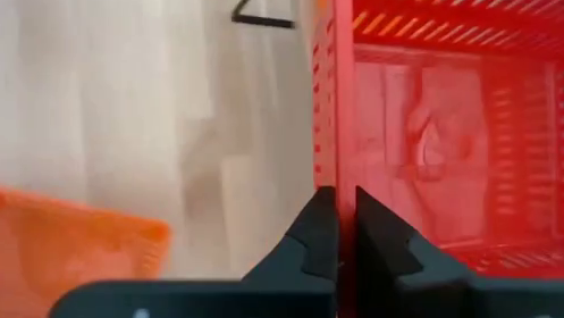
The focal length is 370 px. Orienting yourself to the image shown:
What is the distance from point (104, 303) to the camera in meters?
0.04

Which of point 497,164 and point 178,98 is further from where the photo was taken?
point 178,98

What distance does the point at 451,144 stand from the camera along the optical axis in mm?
221

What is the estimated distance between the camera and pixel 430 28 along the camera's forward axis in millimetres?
192

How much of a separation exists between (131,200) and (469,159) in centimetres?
32.8

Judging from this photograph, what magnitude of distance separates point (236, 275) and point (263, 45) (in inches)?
11.97

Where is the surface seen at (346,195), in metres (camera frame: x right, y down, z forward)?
(0.017, 0.009, 0.094)

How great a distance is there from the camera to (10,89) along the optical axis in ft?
1.17

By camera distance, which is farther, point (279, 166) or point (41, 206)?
point (279, 166)

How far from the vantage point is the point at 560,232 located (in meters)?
0.24

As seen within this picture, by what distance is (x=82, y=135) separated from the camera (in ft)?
1.25

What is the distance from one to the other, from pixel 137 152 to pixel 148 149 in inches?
0.45

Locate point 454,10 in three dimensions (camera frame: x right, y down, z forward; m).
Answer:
(0.085, -0.073, 0.175)

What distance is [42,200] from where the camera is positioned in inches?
14.04

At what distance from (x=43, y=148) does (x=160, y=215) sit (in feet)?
0.43

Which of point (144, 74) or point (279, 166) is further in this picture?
point (279, 166)

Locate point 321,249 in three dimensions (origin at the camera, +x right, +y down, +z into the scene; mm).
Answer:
(8, 17, 71)

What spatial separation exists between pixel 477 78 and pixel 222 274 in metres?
0.34

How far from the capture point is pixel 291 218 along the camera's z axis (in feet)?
1.61

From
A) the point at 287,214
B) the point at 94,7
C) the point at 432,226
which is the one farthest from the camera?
the point at 287,214

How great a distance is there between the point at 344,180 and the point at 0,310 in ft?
1.22

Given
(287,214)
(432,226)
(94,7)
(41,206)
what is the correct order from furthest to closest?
(287,214)
(94,7)
(41,206)
(432,226)

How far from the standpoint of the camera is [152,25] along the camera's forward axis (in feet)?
1.43
